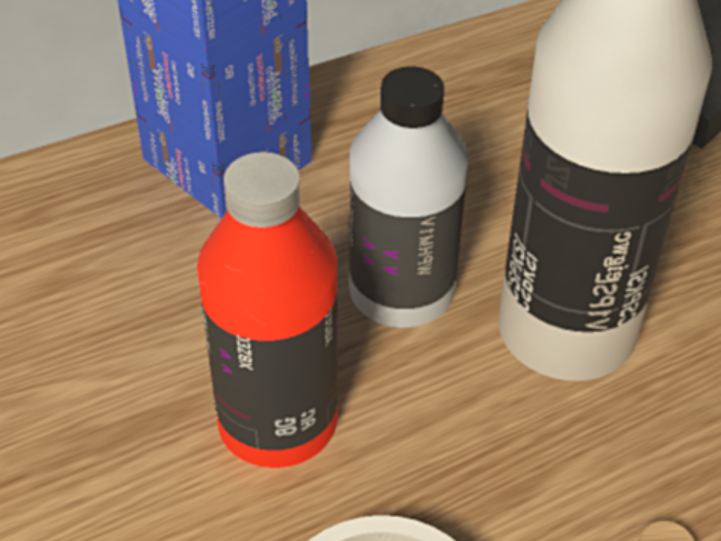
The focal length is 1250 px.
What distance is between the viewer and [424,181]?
1.952 ft

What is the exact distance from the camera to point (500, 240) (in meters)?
0.714

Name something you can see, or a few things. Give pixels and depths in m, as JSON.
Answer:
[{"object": "bottle", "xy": [270, 317], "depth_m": 0.527}]

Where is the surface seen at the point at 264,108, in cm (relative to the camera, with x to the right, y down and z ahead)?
(-5.3, -8.9, 69.1)

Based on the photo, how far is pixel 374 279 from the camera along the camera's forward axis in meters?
0.649

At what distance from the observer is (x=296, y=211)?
513mm

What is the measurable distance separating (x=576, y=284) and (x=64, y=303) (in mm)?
275

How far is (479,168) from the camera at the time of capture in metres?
0.753

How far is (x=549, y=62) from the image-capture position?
523 mm

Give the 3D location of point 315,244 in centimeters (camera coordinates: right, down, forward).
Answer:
(-1.9, -1.1, 53.1)

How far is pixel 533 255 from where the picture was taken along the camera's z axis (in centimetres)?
59.7

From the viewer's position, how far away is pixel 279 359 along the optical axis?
54.9 centimetres
